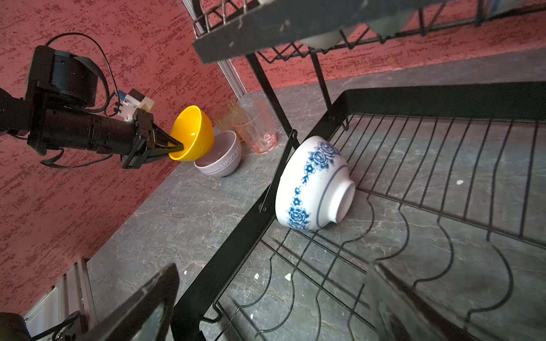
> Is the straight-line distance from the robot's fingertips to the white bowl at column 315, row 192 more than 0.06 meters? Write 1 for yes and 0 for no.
1
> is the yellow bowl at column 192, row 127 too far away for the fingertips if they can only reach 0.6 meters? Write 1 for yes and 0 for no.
0
